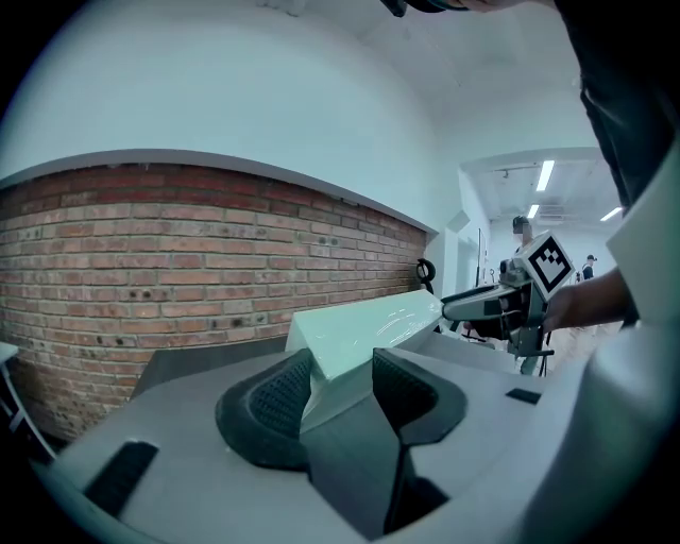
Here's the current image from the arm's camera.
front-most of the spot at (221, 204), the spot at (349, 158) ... spot at (221, 204)
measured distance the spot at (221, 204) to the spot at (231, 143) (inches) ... 8.7
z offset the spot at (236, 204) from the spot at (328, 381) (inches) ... 17.3
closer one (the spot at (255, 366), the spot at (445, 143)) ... spot at (255, 366)
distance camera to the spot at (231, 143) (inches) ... 14.7
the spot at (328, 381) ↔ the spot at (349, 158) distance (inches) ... 32.6
